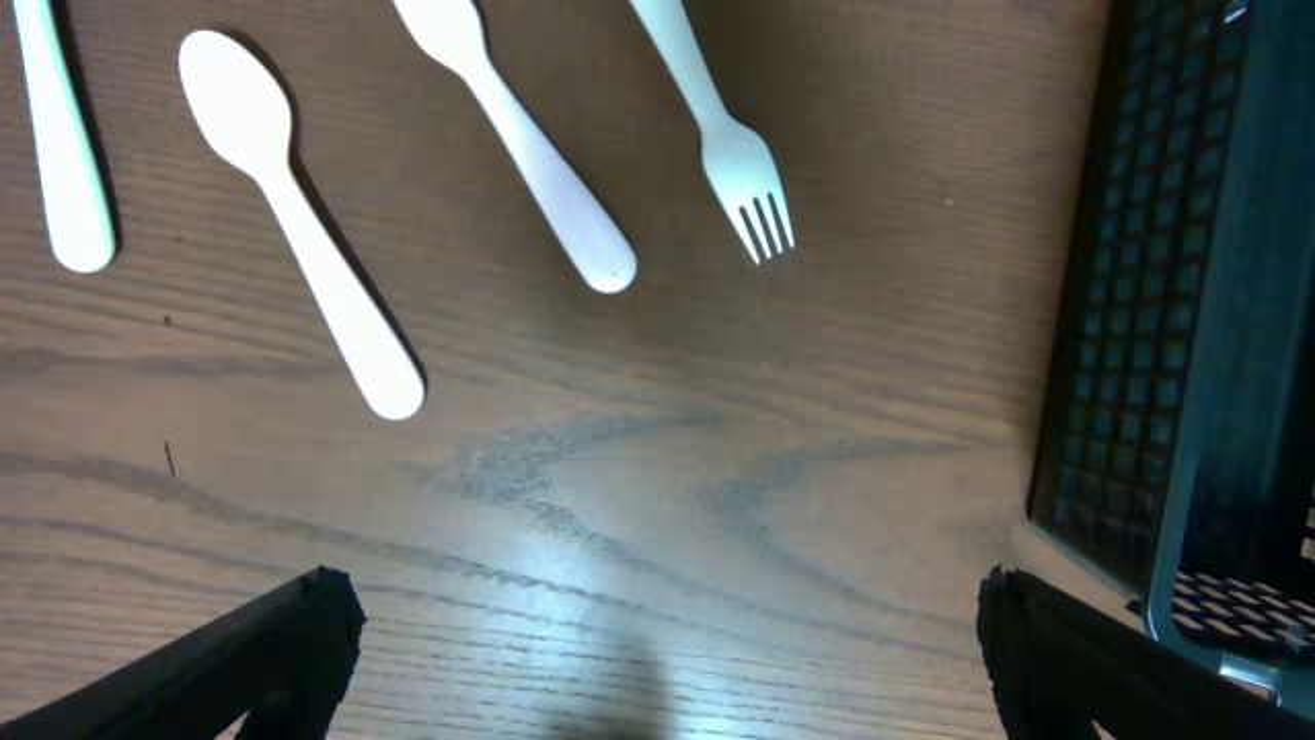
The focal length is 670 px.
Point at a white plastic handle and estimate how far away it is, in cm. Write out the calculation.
Location: (79, 225)
Endpoints: (35, 139), (85, 131)
Size in the image = √((85 − 35)² + (139 − 131)²) = 51 px
Physical size ≈ 1.9 cm
Distance = focal length × physical size ÷ size in the image = 670 × 1.9 ÷ 51 = 25.0 cm
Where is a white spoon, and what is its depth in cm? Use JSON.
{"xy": [231, 85], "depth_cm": 25.5}
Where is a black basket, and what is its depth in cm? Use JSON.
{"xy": [1176, 455], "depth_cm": 19.5}
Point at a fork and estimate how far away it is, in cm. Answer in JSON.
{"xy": [742, 173], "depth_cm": 26.0}
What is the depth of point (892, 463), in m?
0.275
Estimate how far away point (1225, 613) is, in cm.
22.8
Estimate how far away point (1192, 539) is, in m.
0.277
